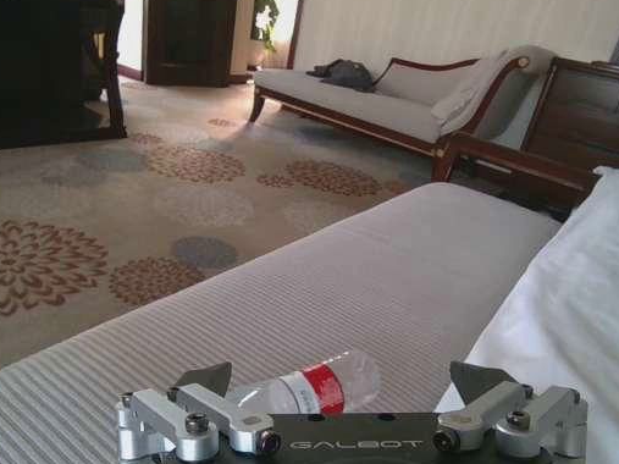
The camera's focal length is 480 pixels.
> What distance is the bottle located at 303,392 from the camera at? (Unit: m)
0.484 m
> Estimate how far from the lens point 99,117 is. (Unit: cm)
279.3 cm
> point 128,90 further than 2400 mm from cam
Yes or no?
yes
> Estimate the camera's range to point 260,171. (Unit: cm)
269.4 cm
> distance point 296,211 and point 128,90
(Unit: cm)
235.0 cm
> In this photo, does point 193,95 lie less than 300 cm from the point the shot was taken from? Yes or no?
no
